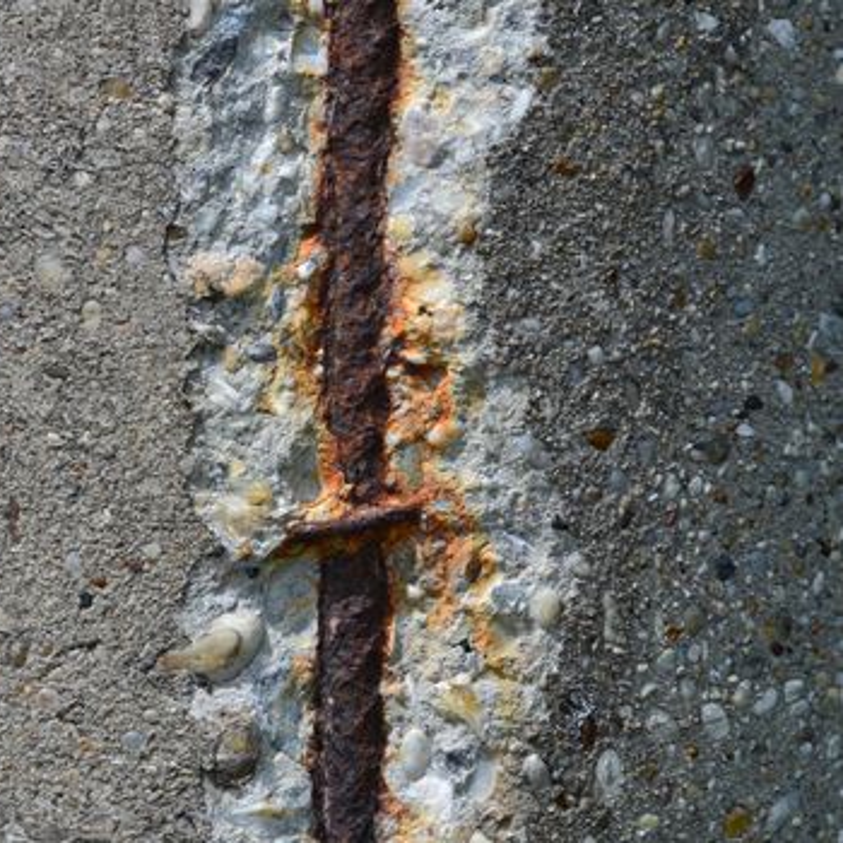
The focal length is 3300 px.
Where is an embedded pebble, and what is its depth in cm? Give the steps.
Position in the image: (220, 649)
Edge pixels: (162, 668), (261, 627)
Size in pixels = √((261 − 162)² + (668 − 627)²) = 107 px
Actual size ≈ 2.1 cm
Distance from the camera = focal length × actual size / size in pixels = 3300 × 2.1 / 107 = 64.8 cm
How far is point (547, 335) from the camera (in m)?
0.640
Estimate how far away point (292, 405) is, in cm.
64.6
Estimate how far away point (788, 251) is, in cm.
67.9
